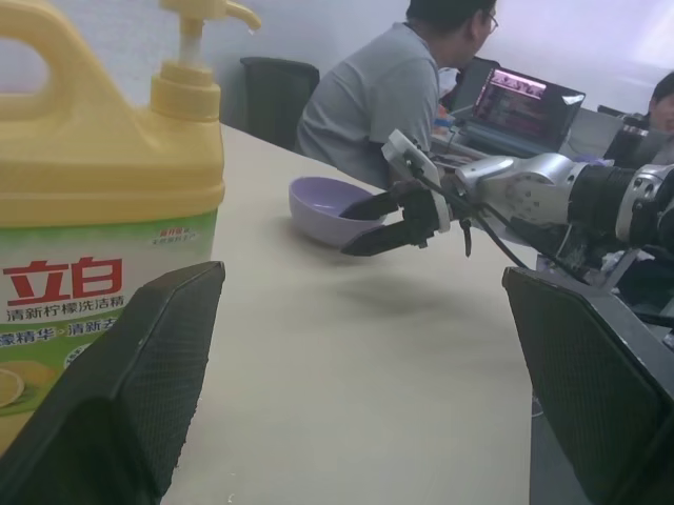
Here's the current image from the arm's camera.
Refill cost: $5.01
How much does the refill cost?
The refill costs $5.01.
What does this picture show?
A robot arm reaches toward a bowl on a pale table, with a large yellow pump bottle at the left and people sitting in the background.
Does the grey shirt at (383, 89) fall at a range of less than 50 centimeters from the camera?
No.
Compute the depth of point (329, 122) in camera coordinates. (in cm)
99.6 centimeters.
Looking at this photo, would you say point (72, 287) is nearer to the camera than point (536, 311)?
No.
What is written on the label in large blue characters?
The large characters on the label are red, not blue.
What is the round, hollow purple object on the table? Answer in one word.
Bowl
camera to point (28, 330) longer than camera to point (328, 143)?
No.
